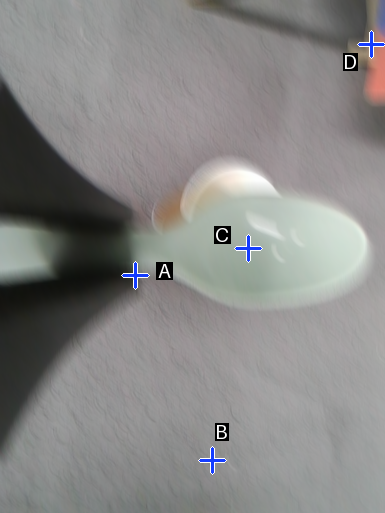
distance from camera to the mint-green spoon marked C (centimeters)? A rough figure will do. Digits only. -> 14
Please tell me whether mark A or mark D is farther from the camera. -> mark D
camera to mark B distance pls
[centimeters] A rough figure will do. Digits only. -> 45
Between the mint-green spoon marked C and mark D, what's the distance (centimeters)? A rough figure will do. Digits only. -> 48
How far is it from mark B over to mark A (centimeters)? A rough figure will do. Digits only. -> 41
